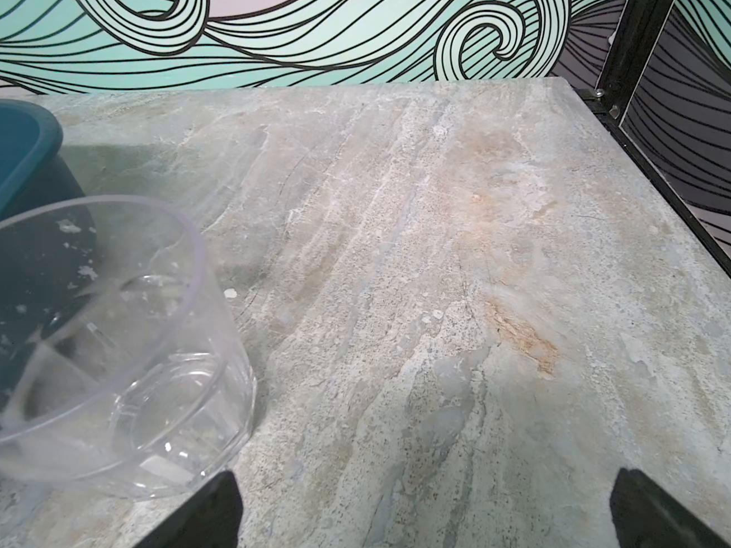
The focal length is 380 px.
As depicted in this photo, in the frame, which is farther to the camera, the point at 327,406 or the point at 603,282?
the point at 603,282

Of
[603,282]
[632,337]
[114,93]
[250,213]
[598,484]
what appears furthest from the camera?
[114,93]

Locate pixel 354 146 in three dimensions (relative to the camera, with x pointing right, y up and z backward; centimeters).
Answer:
(-0.6, 10.3, -33.2)

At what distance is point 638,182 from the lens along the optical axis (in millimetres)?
274

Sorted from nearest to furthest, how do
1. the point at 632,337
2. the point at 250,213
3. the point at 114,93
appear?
the point at 632,337 → the point at 250,213 → the point at 114,93

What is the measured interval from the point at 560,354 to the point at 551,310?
0.028 m

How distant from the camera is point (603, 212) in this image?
256 mm

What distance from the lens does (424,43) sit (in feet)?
1.286

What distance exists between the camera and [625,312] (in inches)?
7.97

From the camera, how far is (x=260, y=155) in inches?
13.02

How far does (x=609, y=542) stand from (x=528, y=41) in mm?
427

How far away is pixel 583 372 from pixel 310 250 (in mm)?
177

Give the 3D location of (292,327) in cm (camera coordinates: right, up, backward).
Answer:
(-3.8, -2.8, -21.9)

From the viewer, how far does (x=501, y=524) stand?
0.484 feet

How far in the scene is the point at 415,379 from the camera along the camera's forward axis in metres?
0.192

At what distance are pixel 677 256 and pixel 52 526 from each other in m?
0.350

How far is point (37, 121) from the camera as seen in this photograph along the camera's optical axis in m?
0.224

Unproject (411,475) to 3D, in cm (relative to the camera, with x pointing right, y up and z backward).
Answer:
(2.2, -8.3, -16.4)

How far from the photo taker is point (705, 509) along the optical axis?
0.139 m

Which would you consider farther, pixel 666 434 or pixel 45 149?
pixel 45 149

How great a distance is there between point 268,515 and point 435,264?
0.151 meters

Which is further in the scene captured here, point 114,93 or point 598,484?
point 114,93

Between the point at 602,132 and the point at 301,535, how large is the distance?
370 mm
